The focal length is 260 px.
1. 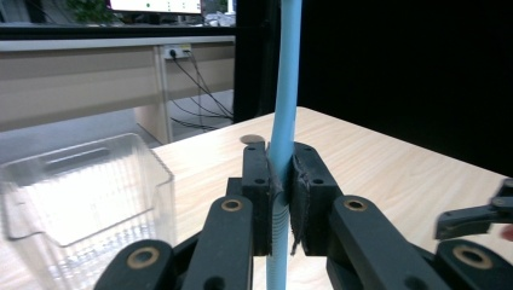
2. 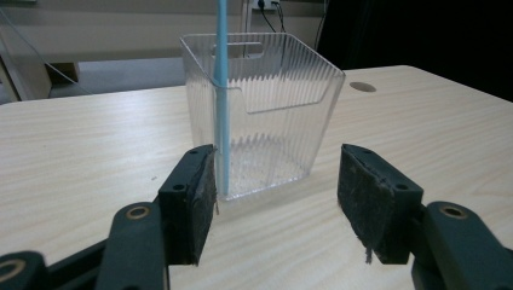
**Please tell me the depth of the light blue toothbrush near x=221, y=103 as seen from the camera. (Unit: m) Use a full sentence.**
In this image, the depth of the light blue toothbrush near x=221, y=103 is roughly 0.17 metres.

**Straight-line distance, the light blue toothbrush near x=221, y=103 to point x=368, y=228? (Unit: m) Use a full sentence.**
The estimated distance from point x=368, y=228 to the light blue toothbrush near x=221, y=103 is 0.12 metres.

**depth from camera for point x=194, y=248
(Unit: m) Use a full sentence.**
The depth of point x=194, y=248 is 0.07 metres.

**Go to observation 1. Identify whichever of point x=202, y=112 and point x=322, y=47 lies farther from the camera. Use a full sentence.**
Of point x=202, y=112 and point x=322, y=47, the one sitting further away is point x=202, y=112.

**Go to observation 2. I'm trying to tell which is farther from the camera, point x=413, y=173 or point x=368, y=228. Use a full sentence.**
Ranking point x=413, y=173 and point x=368, y=228 by depth, the farther comes out as point x=413, y=173.

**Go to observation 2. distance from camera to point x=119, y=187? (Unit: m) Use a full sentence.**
The distance from the camera to point x=119, y=187 is 0.22 metres.

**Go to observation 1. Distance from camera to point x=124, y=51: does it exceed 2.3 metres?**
no

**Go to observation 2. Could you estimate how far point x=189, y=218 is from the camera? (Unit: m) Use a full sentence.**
The z-distance from the camera to point x=189, y=218 is 0.07 metres.

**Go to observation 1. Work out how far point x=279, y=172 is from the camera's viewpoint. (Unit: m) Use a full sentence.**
The estimated depth of point x=279, y=172 from the camera is 0.09 metres.

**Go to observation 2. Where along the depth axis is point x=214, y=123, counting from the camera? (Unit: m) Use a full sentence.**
From the lens, point x=214, y=123 is about 0.18 metres away.

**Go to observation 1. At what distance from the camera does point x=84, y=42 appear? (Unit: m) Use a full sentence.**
From the lens, point x=84, y=42 is about 1.28 metres away.

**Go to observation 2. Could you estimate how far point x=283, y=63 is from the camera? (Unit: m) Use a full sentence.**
The distance from the camera to point x=283, y=63 comes out to 0.27 metres.

